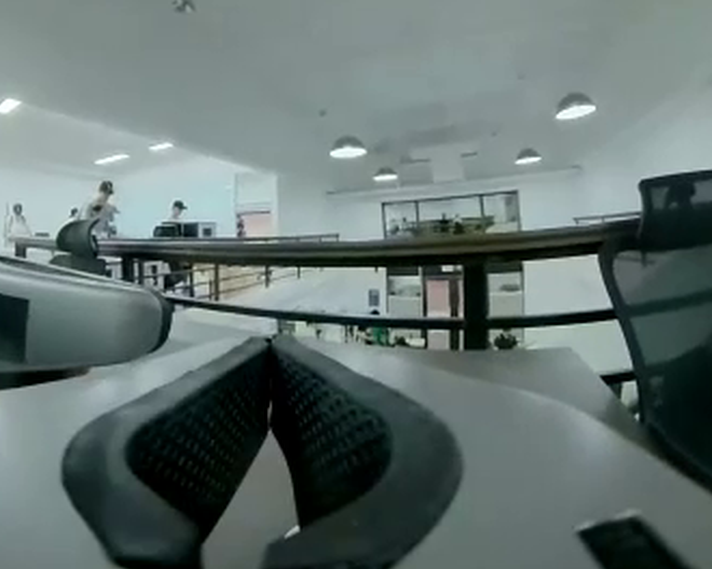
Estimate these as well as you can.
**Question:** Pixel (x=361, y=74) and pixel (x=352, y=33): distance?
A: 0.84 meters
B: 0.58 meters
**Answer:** A

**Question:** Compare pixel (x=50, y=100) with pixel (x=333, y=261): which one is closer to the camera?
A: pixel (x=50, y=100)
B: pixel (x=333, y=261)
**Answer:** B

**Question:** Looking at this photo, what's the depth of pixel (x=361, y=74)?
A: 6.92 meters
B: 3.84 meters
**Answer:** B

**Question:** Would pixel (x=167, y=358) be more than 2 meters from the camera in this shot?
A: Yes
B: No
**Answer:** B

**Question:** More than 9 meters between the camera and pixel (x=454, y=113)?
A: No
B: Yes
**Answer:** A

